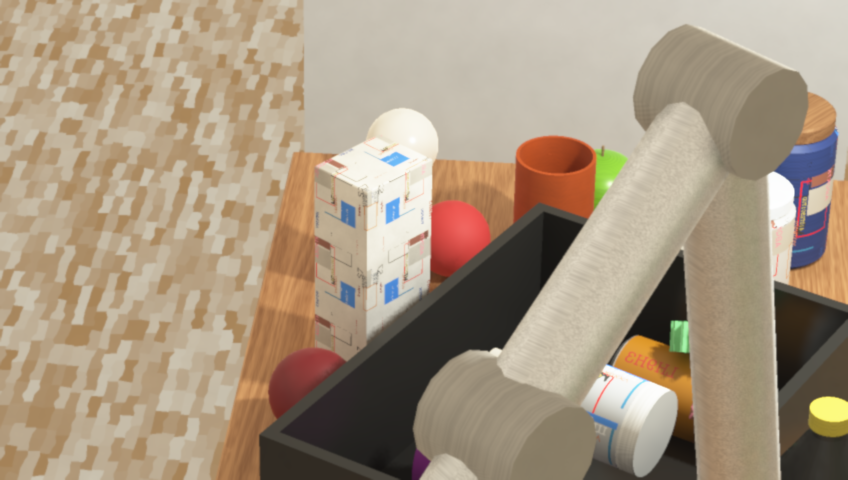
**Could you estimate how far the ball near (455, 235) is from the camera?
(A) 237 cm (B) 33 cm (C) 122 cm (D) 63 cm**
A

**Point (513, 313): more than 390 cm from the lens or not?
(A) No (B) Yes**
A

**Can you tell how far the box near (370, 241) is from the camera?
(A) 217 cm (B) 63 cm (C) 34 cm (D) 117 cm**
A

